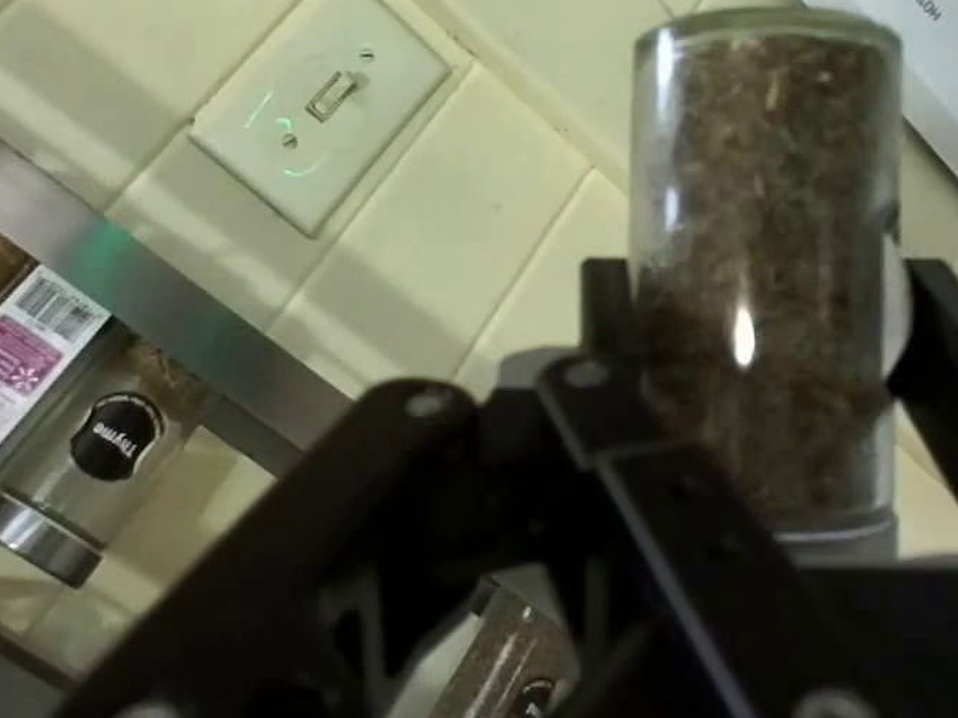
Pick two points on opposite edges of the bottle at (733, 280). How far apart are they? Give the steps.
Physical size ~ 4.0 cm
Edges: (630, 280), (903, 280)
Apparent size = 903 - 630 = 273 px
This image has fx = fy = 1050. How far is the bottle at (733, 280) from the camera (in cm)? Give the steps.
Distance from the camera = focal length * physical size / apparent size = 1050 * 4.0 / 273 = 15.4 cm
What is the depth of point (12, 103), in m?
0.426
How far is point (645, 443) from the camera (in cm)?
10.5
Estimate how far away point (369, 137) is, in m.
0.501
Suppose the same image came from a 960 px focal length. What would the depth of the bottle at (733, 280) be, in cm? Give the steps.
Distance from the camera = focal length * physical size / apparent size = 960 * 4.0 / 273 = 14.1 cm
